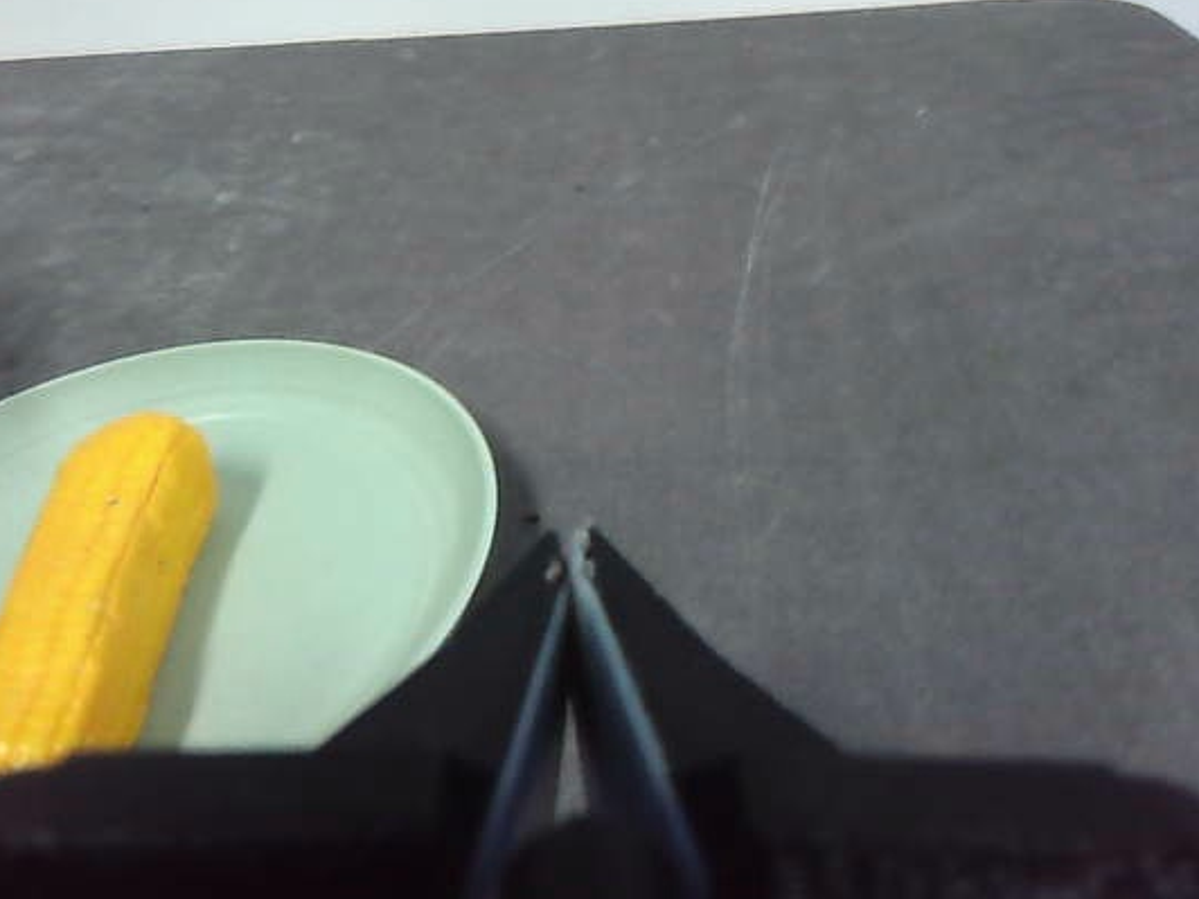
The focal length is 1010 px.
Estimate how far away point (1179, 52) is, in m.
0.61
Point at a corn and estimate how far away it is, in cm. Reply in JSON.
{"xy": [75, 643], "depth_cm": 23.5}
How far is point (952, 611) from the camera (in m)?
0.27
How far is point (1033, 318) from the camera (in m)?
0.38
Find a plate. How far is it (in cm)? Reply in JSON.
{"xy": [345, 548], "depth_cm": 30.3}
